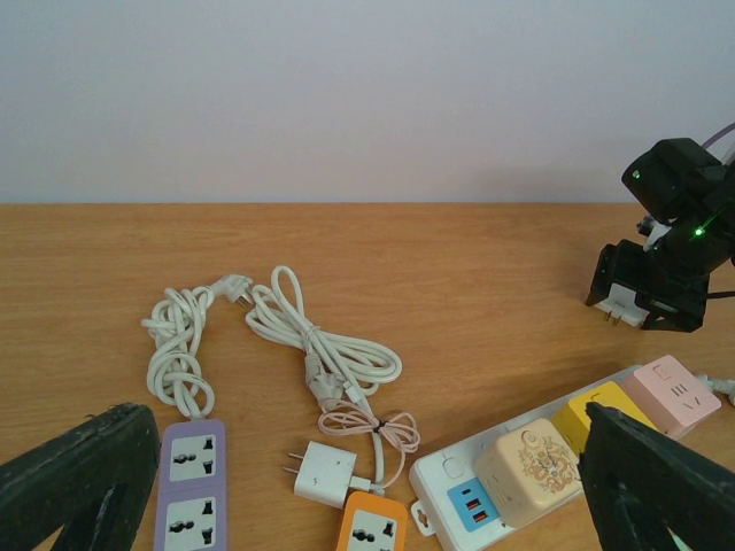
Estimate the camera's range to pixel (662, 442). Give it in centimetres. 7.4 centimetres
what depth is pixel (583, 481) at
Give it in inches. 3.7 inches
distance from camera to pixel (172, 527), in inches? 12.5 inches
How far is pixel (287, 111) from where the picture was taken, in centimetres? 55.6 centimetres
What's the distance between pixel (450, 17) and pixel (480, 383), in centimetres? 41.4 centimetres
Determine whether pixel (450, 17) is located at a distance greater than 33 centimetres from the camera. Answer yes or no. Yes
